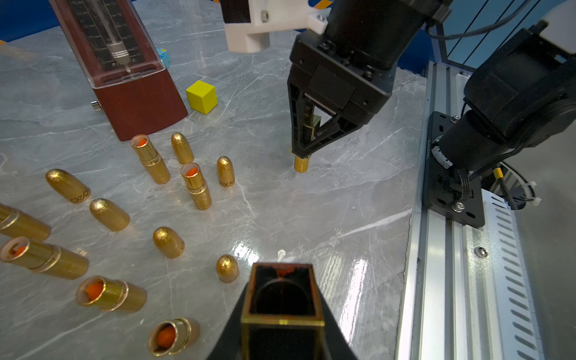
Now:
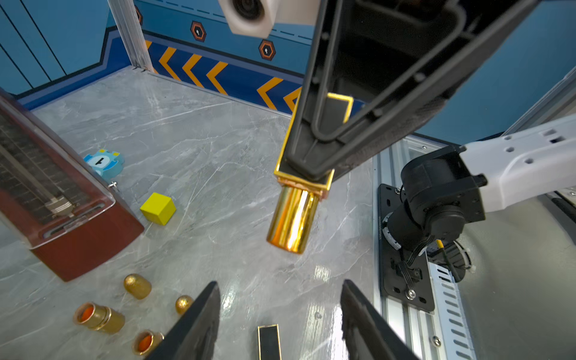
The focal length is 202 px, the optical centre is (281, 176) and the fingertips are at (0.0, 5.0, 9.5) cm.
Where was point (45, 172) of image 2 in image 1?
[108, 9]
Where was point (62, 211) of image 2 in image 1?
[121, 58]
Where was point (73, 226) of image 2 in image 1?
[129, 79]
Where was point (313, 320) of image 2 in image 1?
[347, 211]
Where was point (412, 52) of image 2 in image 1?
out of view
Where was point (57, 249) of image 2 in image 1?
[115, 97]
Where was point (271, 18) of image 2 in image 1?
out of view
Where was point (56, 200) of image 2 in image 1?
[116, 42]
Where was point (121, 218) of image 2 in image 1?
[169, 90]
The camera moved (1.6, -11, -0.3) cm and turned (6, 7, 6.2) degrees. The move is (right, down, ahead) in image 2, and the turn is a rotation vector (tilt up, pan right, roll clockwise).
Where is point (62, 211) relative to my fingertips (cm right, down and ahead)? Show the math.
Match in image 1: (121, 58)
Lens distortion: small, but non-square pixels can throw off triangulation
Depth by eye ≈ 20.9 cm
Right of the camera ≈ -22.7 cm
Down from the camera ≈ 3.4 cm
Offset = (right, down, depth) - fingertips = (-22.7, 3.4, 20.9) - (0.0, 5.0, 9.5) = (-22.7, -1.6, 11.4) cm
Between the fingers? no
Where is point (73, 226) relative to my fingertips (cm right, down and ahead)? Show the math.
Match in image 1: (129, 79)
Lens distortion: small, but non-square pixels can throw off triangulation
Depth by eye ≈ 21.8 cm
Right of the camera ≈ -22.6 cm
Down from the camera ≈ 5.1 cm
Offset = (right, down, depth) - fingertips = (-22.6, 5.1, 21.8) - (0.0, 5.0, 9.5) = (-22.6, 0.1, 12.3) cm
Between the fingers? no
